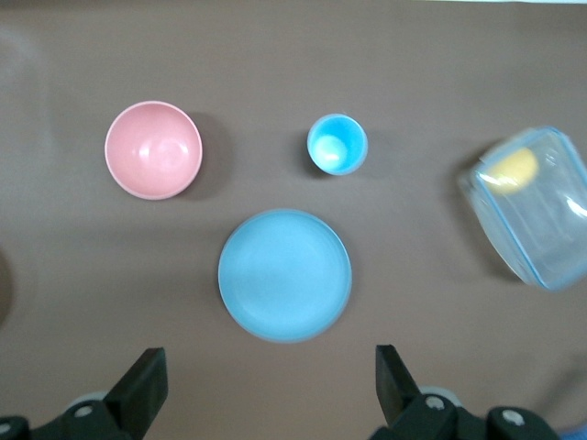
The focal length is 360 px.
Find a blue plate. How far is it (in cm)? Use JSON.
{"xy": [285, 275], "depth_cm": 55.1}
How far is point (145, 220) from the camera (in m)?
0.546
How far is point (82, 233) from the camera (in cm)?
54.6
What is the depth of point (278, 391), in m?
0.560
